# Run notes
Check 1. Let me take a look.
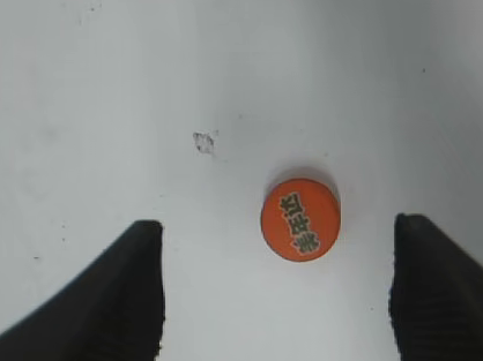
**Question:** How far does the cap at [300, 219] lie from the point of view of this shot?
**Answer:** 7.6 in

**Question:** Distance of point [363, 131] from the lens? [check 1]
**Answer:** 7.8 in

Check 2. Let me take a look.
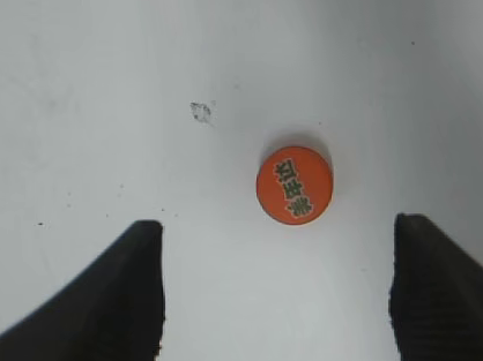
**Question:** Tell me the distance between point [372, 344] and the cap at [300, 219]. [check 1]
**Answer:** 2.2 in

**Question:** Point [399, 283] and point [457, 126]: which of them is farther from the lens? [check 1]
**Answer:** point [457, 126]

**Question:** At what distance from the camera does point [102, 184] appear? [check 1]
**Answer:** 8.6 in

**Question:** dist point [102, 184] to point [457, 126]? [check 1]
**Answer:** 5.2 in

